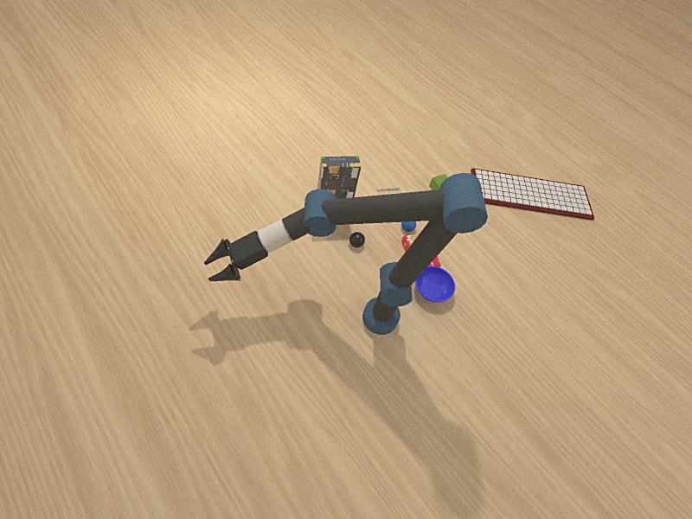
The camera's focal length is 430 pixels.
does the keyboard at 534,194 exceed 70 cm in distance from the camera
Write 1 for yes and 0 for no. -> 1
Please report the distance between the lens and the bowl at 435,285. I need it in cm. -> 104.8 cm
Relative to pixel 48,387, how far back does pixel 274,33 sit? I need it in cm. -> 76.8 cm
